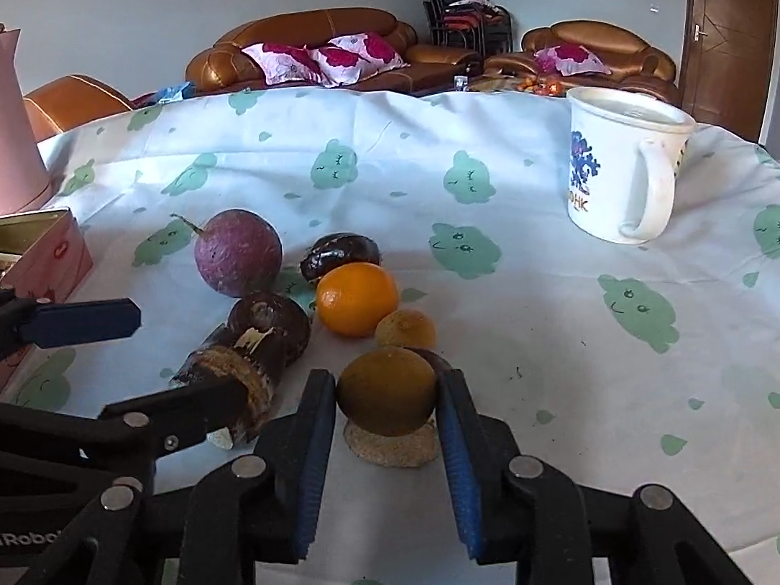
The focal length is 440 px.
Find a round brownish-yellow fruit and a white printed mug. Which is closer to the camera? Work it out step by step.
Round brownish-yellow fruit: pixel (386, 391), depth: about 11.3 cm
White printed mug: pixel (630, 138), depth: about 24.0 cm
Compare the depths: 11.3 < 24.0
Closer to the camera: round brownish-yellow fruit
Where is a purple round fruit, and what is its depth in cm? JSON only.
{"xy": [239, 245], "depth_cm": 22.4}
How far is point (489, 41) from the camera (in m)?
3.560
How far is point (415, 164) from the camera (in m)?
0.387
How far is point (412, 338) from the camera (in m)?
0.192
